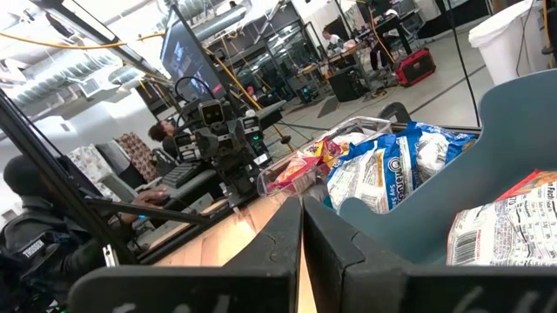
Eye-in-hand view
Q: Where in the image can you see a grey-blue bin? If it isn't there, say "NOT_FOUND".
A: (515,141)
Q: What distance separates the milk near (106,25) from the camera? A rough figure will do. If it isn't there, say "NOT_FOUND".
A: NOT_FOUND
